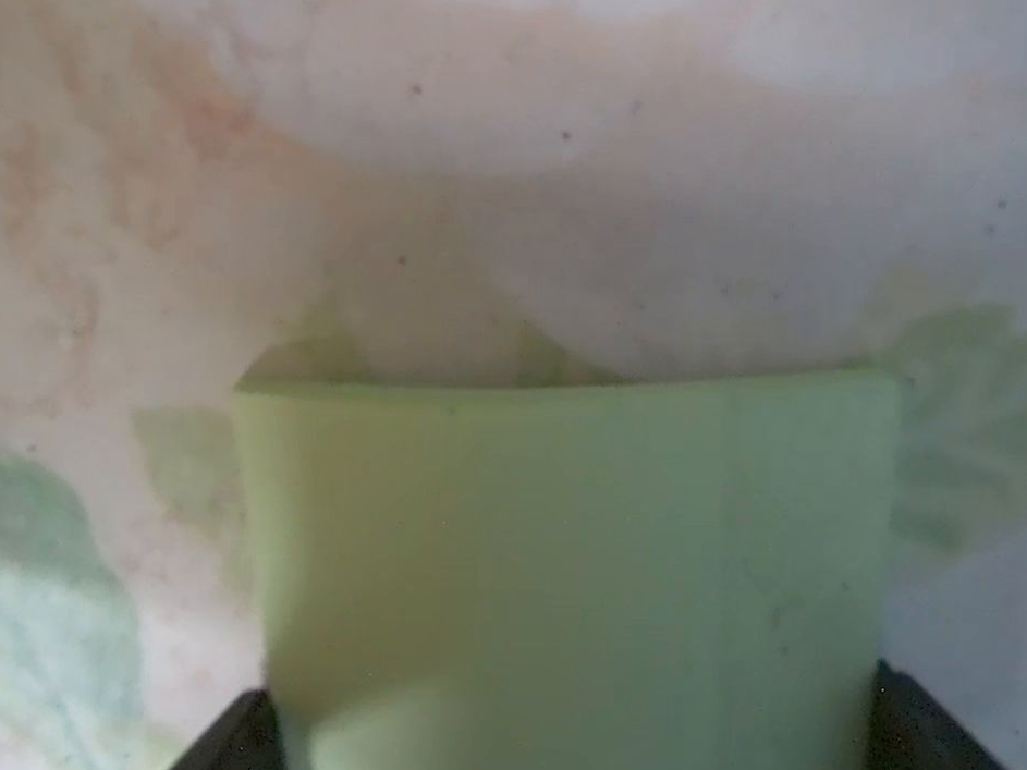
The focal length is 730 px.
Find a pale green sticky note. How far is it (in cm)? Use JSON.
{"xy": [570, 576], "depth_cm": 8.0}
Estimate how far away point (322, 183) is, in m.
0.083
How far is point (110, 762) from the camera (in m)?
0.099
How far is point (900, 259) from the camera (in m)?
0.084
